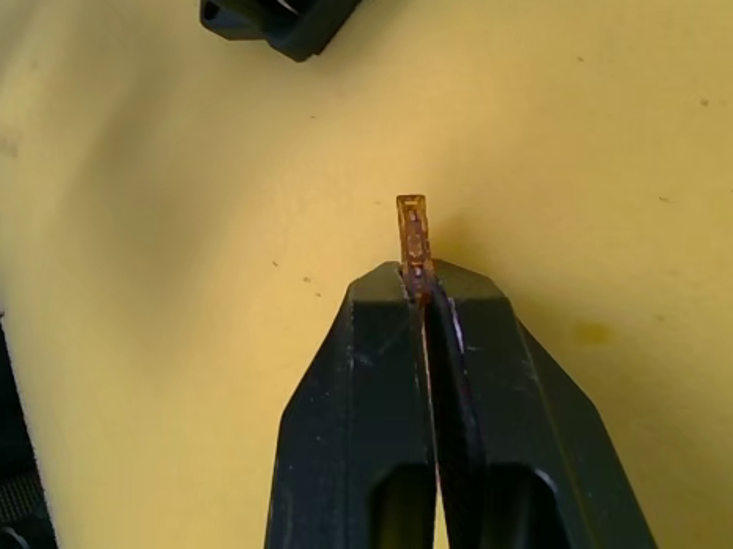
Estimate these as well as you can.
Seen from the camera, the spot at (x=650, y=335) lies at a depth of 8 centimetres.
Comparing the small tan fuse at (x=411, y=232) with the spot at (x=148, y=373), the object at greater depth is the spot at (x=148, y=373).
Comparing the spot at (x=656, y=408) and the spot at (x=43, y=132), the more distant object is the spot at (x=43, y=132).
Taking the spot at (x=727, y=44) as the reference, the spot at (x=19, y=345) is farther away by 13 centimetres.
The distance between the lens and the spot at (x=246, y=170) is 14 centimetres.
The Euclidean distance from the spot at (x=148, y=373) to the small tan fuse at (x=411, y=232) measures 9 centimetres.
